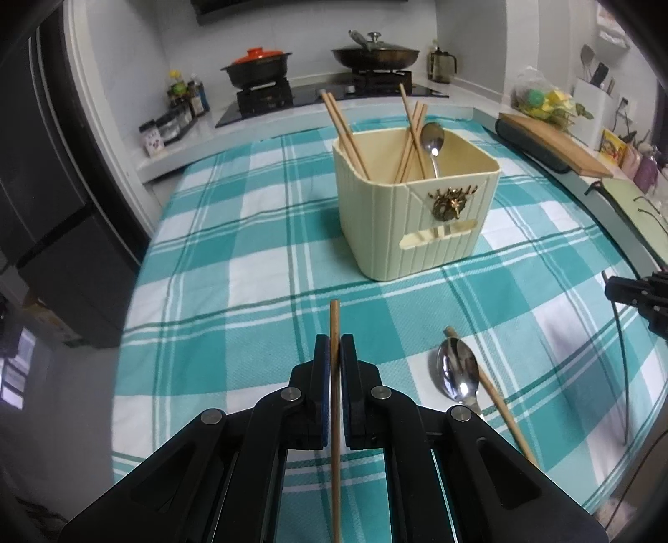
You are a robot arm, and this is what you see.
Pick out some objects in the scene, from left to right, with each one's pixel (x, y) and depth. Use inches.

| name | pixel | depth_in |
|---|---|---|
| spice jar | [153, 142] | 20.9 |
| spice jar | [168, 125] | 22.3 |
| black pot | [246, 74] | 23.8 |
| black gas stove | [280, 95] | 27.4 |
| cream plastic basket | [391, 231] | 8.8 |
| metal spoon | [432, 135] | 10.6 |
| metal spoon | [458, 367] | 7.5 |

